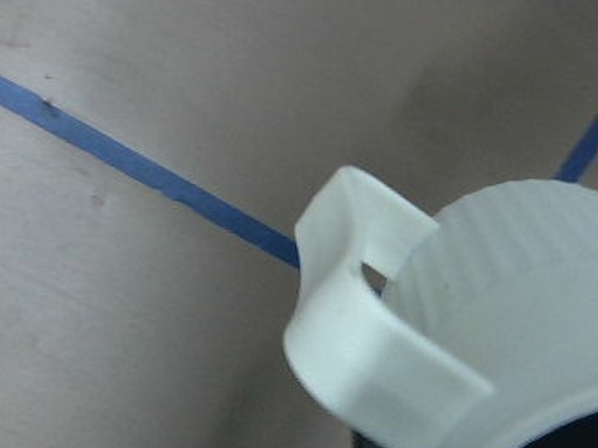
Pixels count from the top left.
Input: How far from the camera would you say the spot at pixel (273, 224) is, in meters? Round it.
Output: about 0.33 meters
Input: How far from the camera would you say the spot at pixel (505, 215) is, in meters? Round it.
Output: about 0.17 meters
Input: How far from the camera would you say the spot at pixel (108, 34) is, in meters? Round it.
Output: about 0.31 meters
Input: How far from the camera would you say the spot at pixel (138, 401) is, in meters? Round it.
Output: about 0.35 meters
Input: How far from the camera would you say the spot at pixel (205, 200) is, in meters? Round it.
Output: about 0.33 meters
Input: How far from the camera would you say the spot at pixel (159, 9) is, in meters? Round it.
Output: about 0.30 meters
